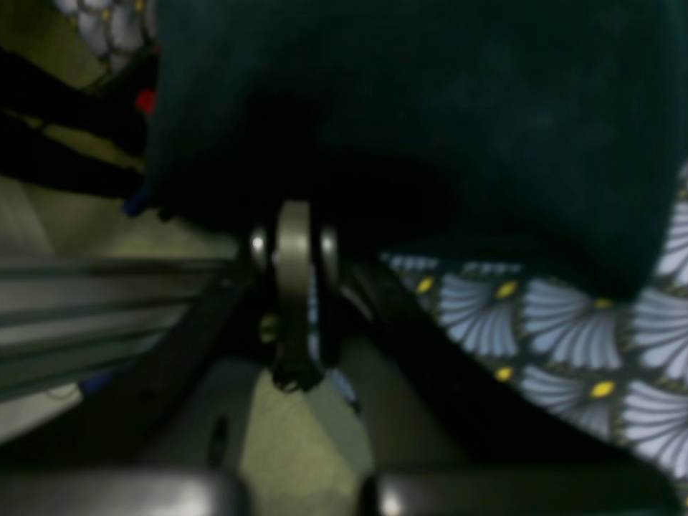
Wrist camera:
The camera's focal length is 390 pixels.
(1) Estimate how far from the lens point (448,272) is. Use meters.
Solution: about 0.144 m
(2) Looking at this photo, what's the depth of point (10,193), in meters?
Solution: about 1.256 m
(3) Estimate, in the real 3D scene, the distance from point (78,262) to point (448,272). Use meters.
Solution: about 0.213 m
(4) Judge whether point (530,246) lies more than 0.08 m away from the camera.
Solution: yep
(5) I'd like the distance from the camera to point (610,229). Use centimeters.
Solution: about 12.4 cm
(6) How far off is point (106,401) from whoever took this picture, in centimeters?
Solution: about 5.1 cm
